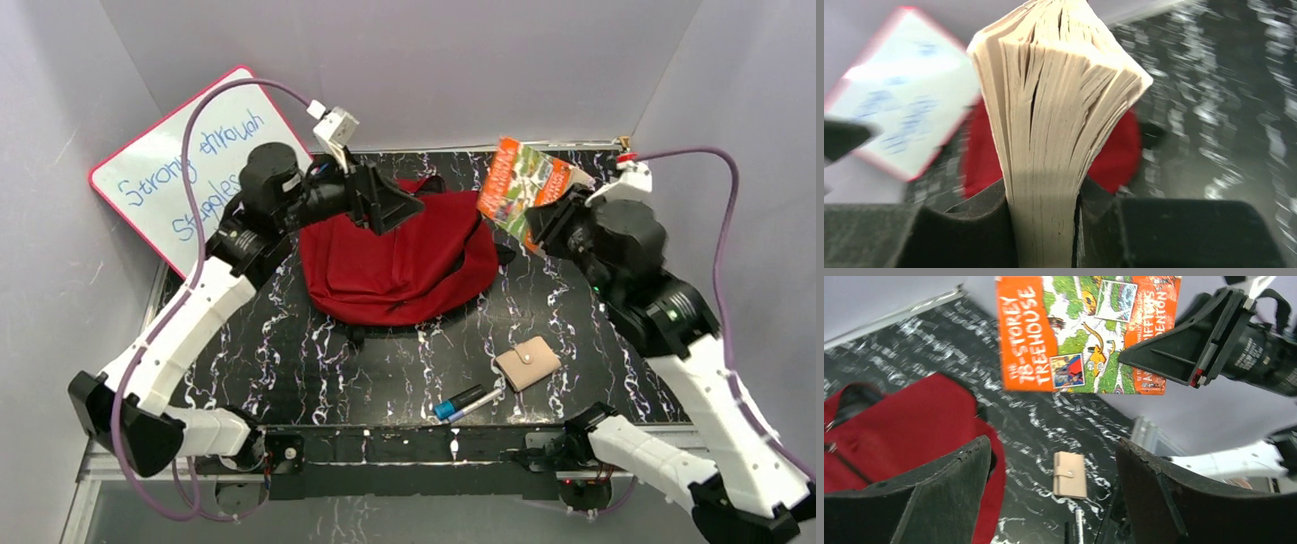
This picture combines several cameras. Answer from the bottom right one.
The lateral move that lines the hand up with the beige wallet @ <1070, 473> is 36 millimeters right.
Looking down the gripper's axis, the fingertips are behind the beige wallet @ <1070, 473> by 170 millimeters.
